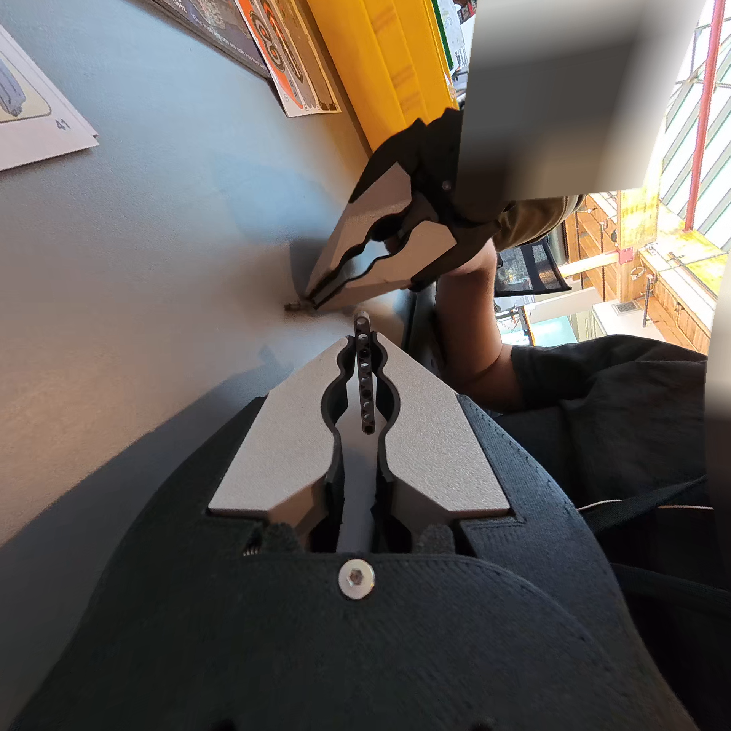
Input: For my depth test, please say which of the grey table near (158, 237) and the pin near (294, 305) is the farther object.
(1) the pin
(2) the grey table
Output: (1) the pin
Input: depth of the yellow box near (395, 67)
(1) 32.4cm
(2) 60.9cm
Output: (1) 32.4cm
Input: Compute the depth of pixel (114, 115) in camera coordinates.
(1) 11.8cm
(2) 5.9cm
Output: (1) 11.8cm
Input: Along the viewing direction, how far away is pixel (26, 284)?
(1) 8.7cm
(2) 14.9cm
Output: (1) 8.7cm
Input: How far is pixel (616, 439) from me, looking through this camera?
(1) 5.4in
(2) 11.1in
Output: (2) 11.1in
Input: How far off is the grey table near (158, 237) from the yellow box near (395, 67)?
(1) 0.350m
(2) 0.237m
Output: (1) 0.350m
